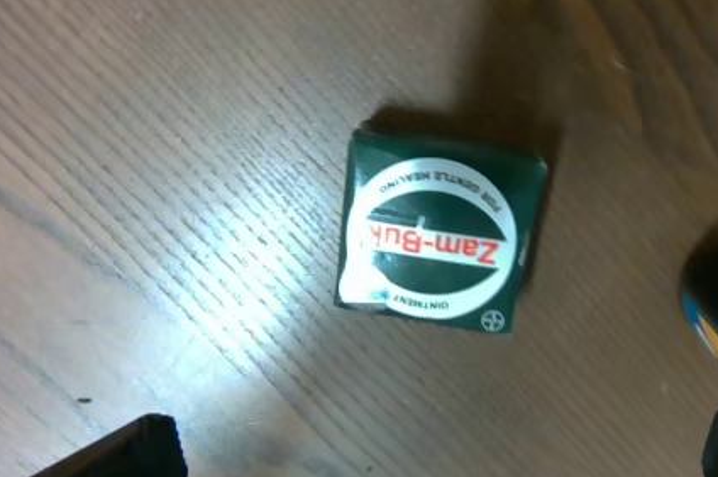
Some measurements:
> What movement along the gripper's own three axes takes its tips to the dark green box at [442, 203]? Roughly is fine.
Right by 0 cm; up by 1 cm; forward by 9 cm.
